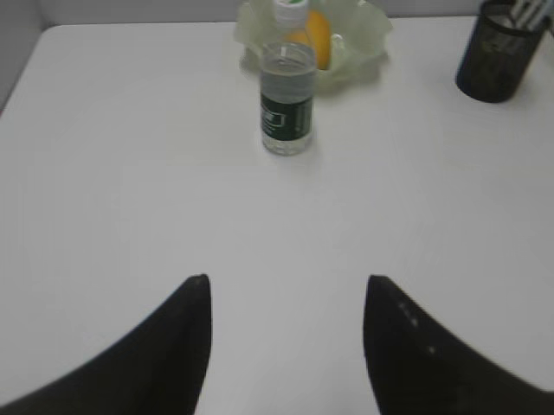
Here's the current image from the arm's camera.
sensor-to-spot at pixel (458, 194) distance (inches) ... 17.8
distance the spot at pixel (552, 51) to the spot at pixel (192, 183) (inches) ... 22.6
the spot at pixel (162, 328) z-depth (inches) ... 3.5
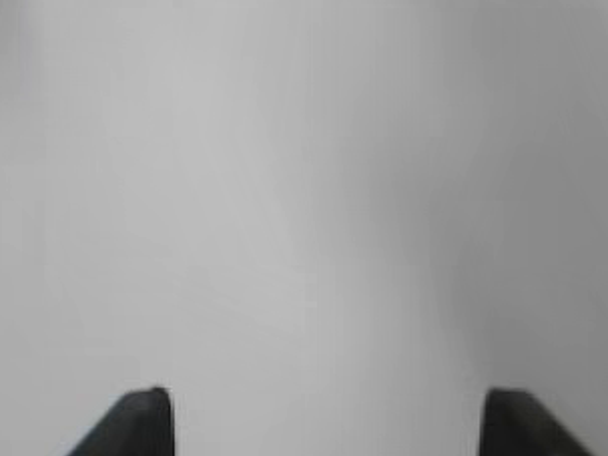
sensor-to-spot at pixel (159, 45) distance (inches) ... 13.1
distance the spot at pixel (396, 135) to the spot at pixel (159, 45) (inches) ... 3.4
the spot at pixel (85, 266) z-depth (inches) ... 13.5
